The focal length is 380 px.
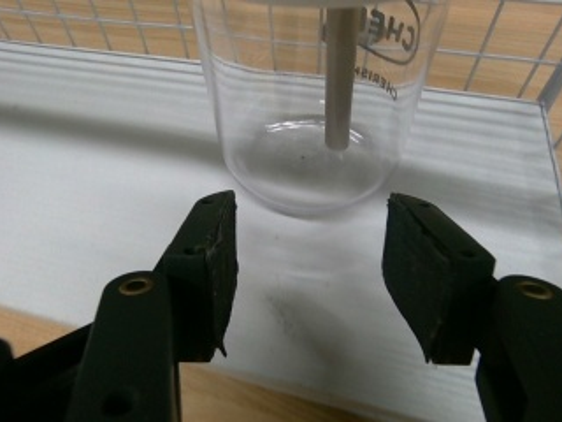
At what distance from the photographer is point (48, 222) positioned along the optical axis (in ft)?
0.50

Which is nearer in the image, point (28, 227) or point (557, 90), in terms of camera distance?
point (28, 227)

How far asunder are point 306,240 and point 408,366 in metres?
0.05

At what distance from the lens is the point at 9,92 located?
0.21m

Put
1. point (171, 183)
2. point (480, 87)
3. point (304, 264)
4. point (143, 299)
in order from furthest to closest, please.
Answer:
point (480, 87)
point (171, 183)
point (304, 264)
point (143, 299)

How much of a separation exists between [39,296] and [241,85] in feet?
0.34

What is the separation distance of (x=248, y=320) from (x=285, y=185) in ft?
0.16

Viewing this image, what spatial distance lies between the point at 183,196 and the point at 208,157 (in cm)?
2.3

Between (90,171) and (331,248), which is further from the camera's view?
(90,171)

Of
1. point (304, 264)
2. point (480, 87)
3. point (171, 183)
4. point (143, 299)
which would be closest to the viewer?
point (143, 299)

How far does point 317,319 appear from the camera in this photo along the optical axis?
123 millimetres

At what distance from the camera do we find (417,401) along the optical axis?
10.8cm

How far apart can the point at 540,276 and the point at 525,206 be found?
0.03 meters

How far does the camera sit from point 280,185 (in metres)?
0.14

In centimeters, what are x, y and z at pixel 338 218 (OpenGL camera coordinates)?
(2.2, -0.3, -14.6)

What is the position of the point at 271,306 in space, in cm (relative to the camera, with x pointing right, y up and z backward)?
(-0.3, -3.2, -12.7)

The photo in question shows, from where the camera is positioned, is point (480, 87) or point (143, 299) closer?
point (143, 299)

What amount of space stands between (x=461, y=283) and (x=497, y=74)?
196 millimetres

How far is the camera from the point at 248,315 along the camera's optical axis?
0.411 ft

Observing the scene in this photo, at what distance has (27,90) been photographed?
205mm

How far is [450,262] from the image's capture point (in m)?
0.07

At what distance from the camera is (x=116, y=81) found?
0.20 metres

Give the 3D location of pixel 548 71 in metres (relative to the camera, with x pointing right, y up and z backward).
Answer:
(0.155, 0.081, -0.219)
